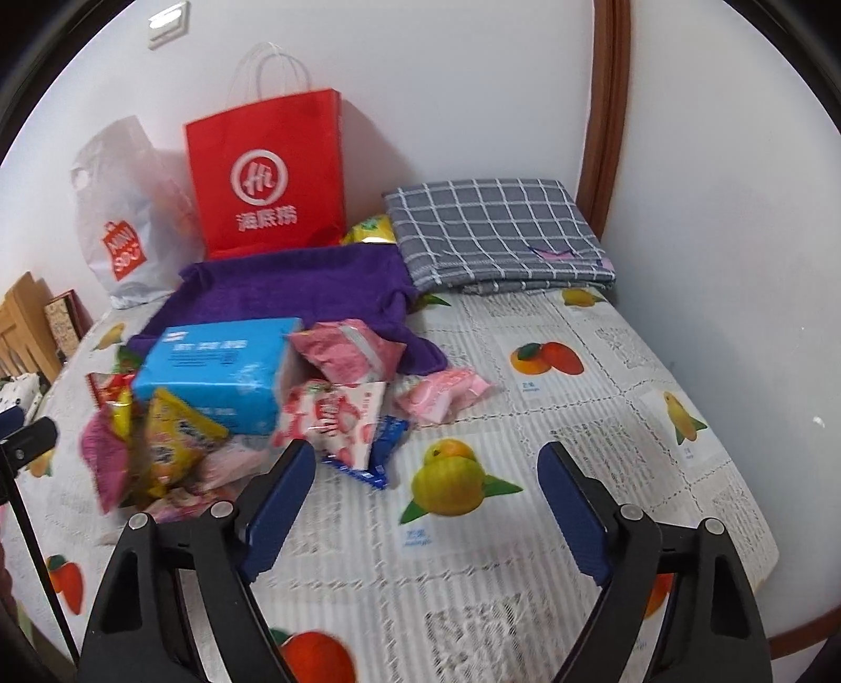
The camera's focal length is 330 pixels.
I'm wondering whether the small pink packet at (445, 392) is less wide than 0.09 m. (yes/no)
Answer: yes
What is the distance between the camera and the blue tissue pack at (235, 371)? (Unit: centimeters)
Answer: Seen from the camera, the blue tissue pack at (235, 371) lies at a depth of 21 cm.
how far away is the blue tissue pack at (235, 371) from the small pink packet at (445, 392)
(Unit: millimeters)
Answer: Measured point to point, the small pink packet at (445, 392) and the blue tissue pack at (235, 371) are 162 mm apart.
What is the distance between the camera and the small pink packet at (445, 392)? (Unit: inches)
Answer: From the viewpoint of this photo, the small pink packet at (445, 392) is 10 in away.
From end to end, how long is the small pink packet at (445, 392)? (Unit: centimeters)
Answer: The real-world length of the small pink packet at (445, 392) comes to approximately 6 cm.
